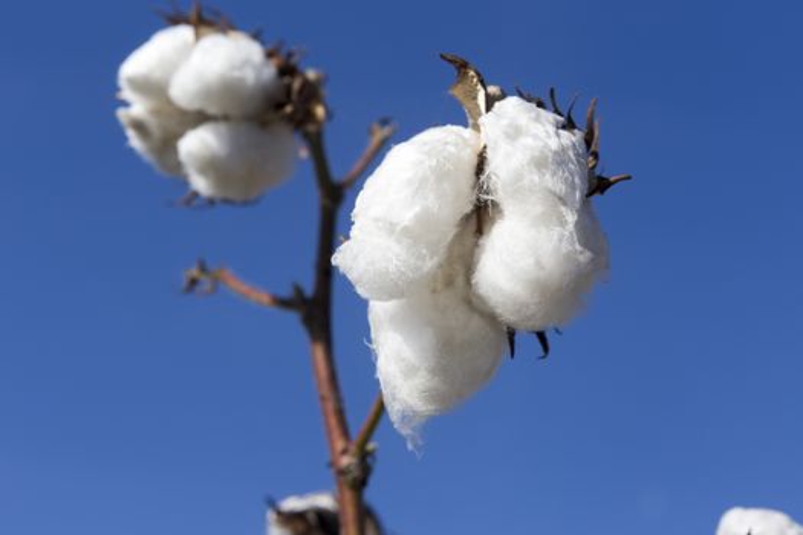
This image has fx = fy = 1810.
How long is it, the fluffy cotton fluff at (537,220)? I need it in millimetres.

45

